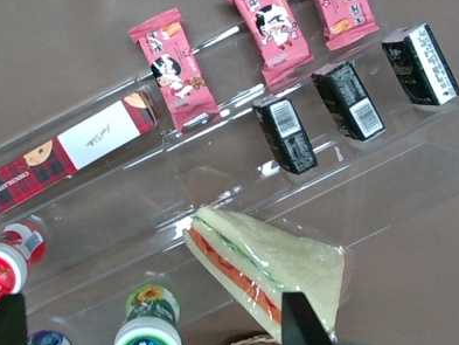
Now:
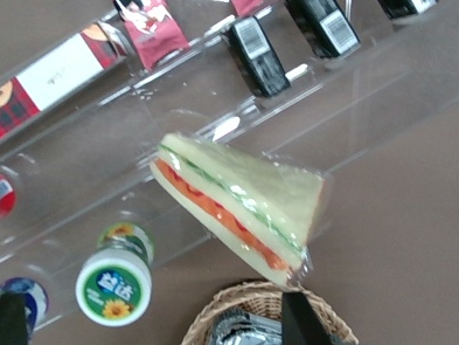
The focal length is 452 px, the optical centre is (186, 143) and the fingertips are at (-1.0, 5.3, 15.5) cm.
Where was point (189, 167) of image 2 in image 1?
[223, 242]
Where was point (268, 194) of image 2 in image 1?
[298, 275]
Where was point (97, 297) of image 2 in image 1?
out of view
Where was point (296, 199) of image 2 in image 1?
[323, 280]
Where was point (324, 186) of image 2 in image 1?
[346, 262]
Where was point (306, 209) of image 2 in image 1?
[333, 292]
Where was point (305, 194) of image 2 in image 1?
[331, 275]
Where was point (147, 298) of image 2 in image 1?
out of view
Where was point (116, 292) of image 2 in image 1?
out of view
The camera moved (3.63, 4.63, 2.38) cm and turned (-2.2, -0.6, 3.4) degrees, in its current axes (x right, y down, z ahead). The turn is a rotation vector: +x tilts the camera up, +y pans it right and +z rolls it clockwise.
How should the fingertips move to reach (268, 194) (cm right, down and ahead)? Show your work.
Same point in image 1: (298, 275)
Lens distortion: small
With the camera's turn undone = (298, 275) rotated by (2.2, 0.6, -3.4) degrees = (309, 250)
Disparity in y = 250 − 194 = 56 px
Pixels from centre = 250 − 143 = 107 px
Depth = (focal length × move down − pixels from centre × move ahead) ÷ disparity = (452 × 4.63 − 107 × 2.38) ÷ 56 = (2092.76 − 254.66) ÷ 56 = 1838.1 ÷ 56 = 32.8 cm
Right of the camera = (x − centre x) × depth ÷ focal length = (268 − 186) × 32.8 ÷ 452 = 6.0 cm
Down from the camera = (y − centre y) × depth ÷ focal length = (194 − 143) × 32.8 ÷ 452 = 3.7 cm
Offset = (right, down, depth) − fingertips = (6.0, 3.7, 32.8) − (-1.0, 5.3, 15.5) = (7.0, -1.6, 17.3) cm
Would the fingertips close on that exact spot? no
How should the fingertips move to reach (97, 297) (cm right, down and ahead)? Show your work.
Same point in image 1: out of view, so can't triangulate
Depth by eye ≈ 32.9 cm
Right of the camera = (x − centre x) × depth ÷ focal length = (97 − 186) × 32.9 ÷ 452 = -6.5 cm
Down from the camera = (y − centre y) × depth ÷ focal length = (297 − 143) × 32.9 ÷ 452 = 11.2 cm
Offset = (right, down, depth) − fingertips = (-6.5, 11.2, 32.9) − (-1.0, 5.3, 15.5) = (-5.5, 5.9, 17.4) cm
Would the fingertips close on that exact spot? no
